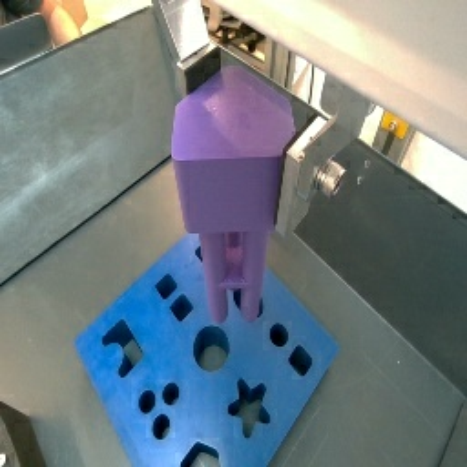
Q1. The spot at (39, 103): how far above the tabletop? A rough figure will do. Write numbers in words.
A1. Five inches.

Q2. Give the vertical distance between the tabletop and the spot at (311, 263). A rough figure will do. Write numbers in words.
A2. Zero inches.

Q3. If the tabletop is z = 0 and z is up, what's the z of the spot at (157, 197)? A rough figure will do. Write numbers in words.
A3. Zero inches.

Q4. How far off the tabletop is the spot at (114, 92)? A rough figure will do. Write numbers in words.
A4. Four inches.

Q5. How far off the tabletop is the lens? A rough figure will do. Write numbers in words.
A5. Fifteen inches.

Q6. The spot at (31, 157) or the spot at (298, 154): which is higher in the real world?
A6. The spot at (298, 154).

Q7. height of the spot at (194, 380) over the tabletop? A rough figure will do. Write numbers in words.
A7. Two inches.

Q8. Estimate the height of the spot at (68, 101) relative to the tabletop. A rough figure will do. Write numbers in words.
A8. Four inches.

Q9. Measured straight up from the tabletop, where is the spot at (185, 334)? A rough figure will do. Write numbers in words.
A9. Two inches.

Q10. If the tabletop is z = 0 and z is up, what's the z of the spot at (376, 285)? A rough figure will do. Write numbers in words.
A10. One inch.

